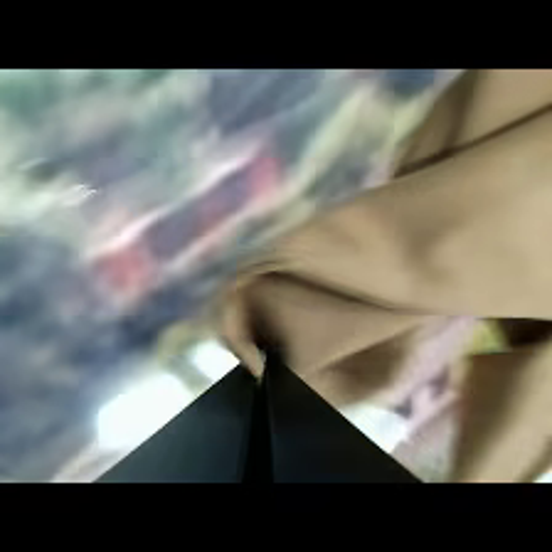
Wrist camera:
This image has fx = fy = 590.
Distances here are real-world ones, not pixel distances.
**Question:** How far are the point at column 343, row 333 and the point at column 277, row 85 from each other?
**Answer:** About 7.1 centimetres apart.

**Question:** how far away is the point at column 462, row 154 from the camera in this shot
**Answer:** Roughly 17.5 centimetres.

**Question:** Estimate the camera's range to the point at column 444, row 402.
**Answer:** It's roughly 27.6 centimetres from the lens.

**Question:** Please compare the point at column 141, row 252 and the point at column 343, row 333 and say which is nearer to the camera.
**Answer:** Going with the point at column 141, row 252.

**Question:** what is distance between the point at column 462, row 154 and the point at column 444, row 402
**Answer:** 14.0 centimetres or so.

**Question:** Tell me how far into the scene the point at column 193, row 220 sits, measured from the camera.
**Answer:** It's 14.7 centimetres away.

